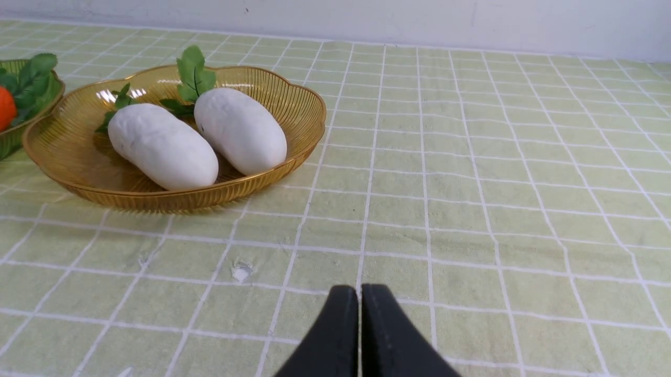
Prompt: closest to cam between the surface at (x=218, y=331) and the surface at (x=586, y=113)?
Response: surface at (x=218, y=331)

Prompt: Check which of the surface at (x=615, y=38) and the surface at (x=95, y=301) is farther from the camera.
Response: surface at (x=615, y=38)

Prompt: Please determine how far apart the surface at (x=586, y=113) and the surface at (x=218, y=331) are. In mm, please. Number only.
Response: 470

